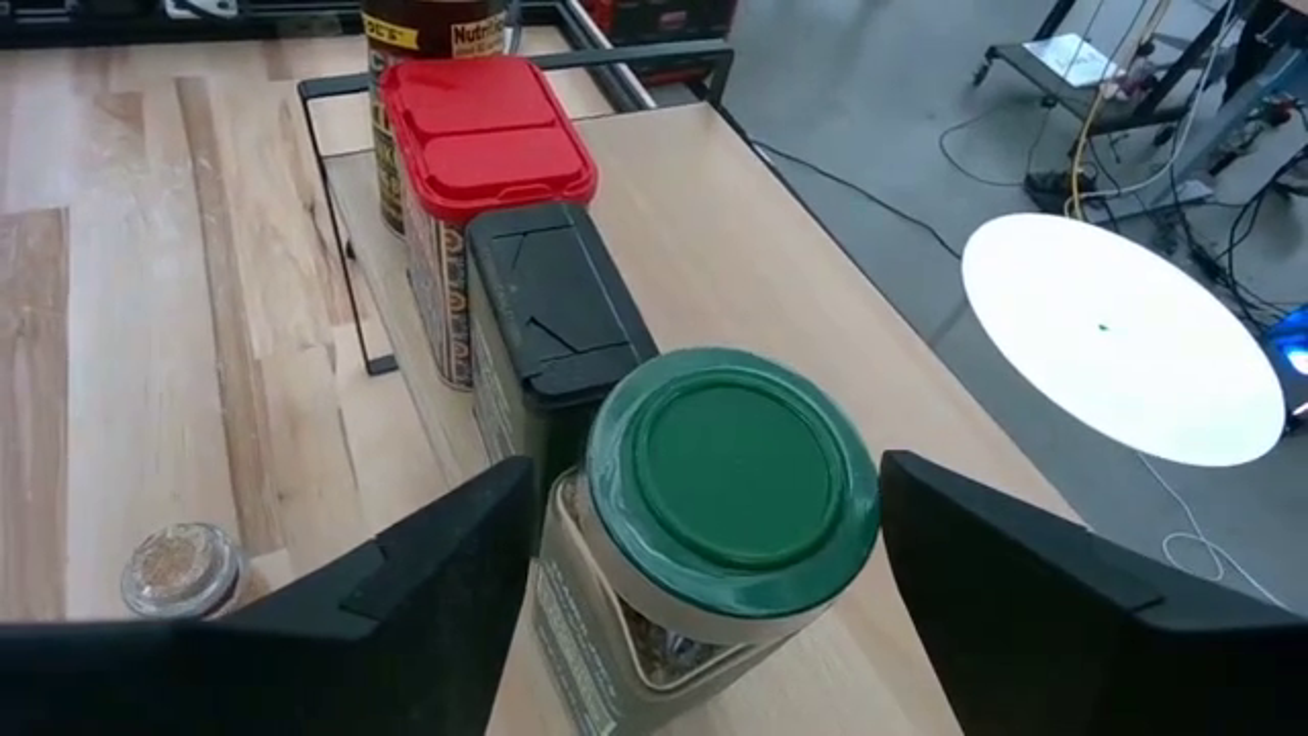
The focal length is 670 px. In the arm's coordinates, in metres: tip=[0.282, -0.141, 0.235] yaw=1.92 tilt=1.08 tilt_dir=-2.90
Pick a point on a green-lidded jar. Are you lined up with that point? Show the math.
Green-lidded jar: at (728, 520)
Going straight down, the gripper lands at: (715, 484)
Error right in the image ~ -0.001 m
Error up in the image ~ -0.012 m
Image right, in the arm's axes = (cos(yaw), sin(yaw)) = (cos(1.92), sin(1.92)) = (-0.342, 0.940)
Image up, in the arm's axes = (-sin(yaw), cos(yaw)) = (-0.940, -0.342)
Move = error right * image right + error up * image up = -0.001 * (-0.342, 0.940) + (-0.012) * (-0.940, -0.342) = (0.012, 0.003) m
Target = tip + move = (0.282, -0.141) + (0.012, 0.003) = (0.294, -0.138) m
Distance to move = sqrt(0.012**2 + 0.003**2) = 0.012 m
Lined up (within 0.02 m)? 0.012 < 0.02, so yes
